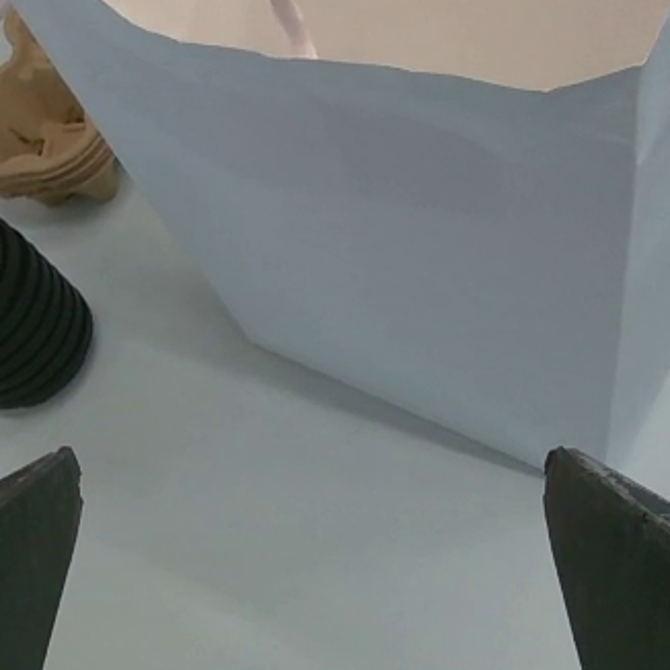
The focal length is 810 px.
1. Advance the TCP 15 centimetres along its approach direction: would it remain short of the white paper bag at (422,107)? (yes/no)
no
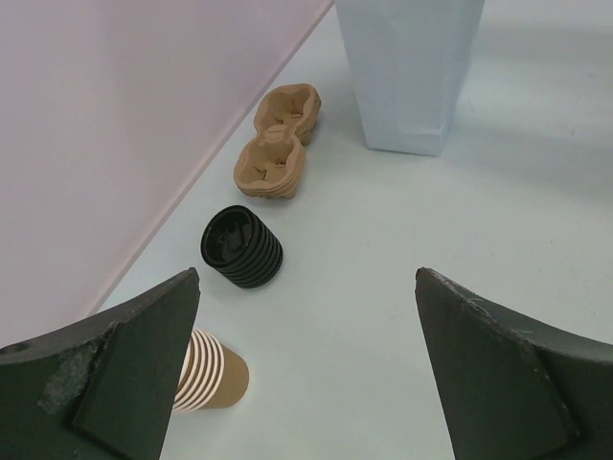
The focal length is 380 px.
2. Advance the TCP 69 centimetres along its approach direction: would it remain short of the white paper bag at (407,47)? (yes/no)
no
